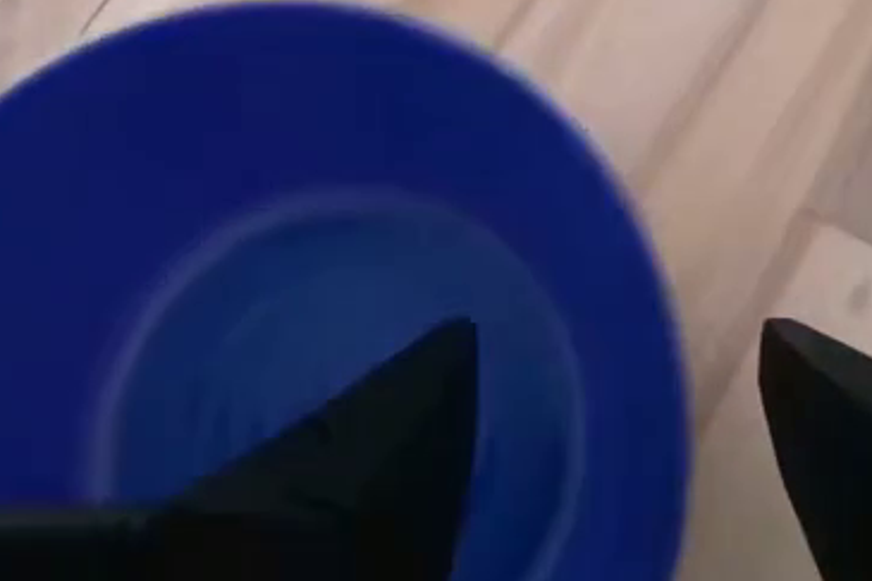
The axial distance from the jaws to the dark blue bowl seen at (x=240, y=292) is 24 mm.
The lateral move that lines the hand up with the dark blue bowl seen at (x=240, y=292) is 64 mm left.
